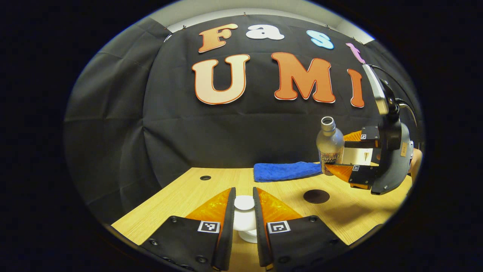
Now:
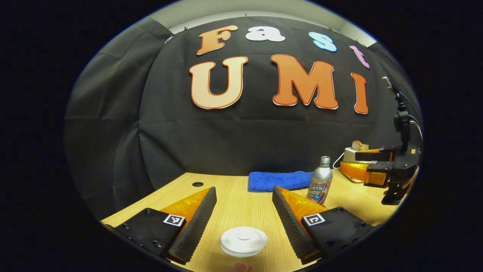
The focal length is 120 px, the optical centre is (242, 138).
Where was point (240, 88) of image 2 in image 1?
[244, 85]
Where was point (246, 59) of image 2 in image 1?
[248, 56]
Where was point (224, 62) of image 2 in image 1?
[226, 59]
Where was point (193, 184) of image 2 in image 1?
[201, 178]
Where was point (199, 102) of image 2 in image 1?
[203, 98]
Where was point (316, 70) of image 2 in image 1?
[314, 67]
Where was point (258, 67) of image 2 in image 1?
[259, 64]
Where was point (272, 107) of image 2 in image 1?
[274, 102]
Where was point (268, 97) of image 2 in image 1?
[270, 92]
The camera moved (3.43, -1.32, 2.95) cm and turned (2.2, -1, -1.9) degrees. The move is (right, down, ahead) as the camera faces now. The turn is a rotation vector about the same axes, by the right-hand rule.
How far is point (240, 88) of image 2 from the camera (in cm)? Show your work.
Match in image 1: (244, 85)
Lens distortion: too large to triangulate
Depth by eye: about 53.5 cm
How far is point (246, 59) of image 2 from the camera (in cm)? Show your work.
Match in image 1: (248, 56)
Lens distortion: too large to triangulate
Depth by eye: about 49.8 cm
